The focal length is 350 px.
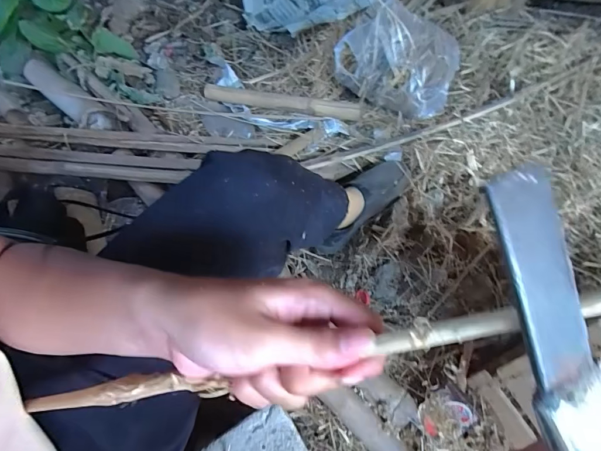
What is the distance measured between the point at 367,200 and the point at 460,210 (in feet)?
0.753

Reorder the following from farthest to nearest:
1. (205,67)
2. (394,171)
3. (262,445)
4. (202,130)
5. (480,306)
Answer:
(205,67) > (202,130) > (394,171) > (480,306) > (262,445)

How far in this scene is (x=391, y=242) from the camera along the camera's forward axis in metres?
0.714

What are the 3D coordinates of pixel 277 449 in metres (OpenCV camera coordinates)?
(-0.030, 0.294, 0.459)

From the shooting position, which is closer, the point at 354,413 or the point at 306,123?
the point at 354,413

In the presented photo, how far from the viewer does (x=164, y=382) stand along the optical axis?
0.230 m

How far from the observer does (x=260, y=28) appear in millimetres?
1226

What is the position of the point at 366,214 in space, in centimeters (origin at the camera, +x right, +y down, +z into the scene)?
(14.3, -2.4, 74.9)

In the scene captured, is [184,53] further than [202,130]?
Yes

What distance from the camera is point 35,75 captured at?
3.024ft

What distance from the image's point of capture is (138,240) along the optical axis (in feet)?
1.058

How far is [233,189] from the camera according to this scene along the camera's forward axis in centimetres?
31.0

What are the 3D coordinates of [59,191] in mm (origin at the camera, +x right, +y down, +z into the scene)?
(-483, -68, 714)

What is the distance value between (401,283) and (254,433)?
389mm

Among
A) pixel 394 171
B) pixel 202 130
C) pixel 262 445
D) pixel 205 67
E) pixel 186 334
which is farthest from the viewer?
pixel 205 67

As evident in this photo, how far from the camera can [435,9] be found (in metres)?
1.229

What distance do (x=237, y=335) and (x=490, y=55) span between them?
109.9 cm

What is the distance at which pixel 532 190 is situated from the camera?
14.0 centimetres

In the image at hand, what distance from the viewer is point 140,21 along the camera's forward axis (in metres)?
1.237

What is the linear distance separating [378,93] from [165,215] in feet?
2.459

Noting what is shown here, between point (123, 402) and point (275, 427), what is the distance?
0.282 meters

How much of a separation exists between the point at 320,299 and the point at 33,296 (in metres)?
0.236

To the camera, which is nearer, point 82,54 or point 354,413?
point 354,413
